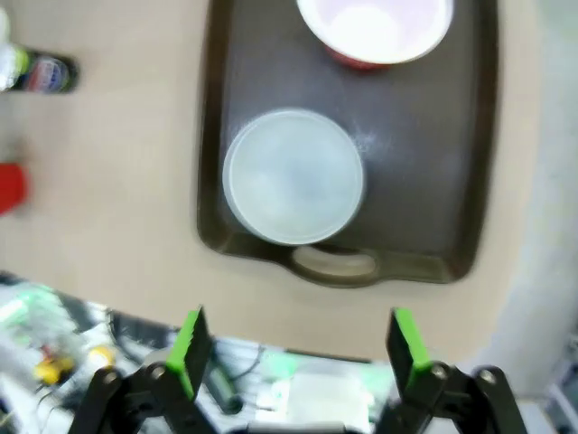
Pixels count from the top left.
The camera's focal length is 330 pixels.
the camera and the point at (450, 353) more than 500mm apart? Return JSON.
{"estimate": false}
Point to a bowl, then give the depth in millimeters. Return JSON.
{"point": [293, 176], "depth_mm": 317}
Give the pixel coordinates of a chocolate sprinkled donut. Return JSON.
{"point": null}
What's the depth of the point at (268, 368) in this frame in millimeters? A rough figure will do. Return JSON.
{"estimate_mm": 560}
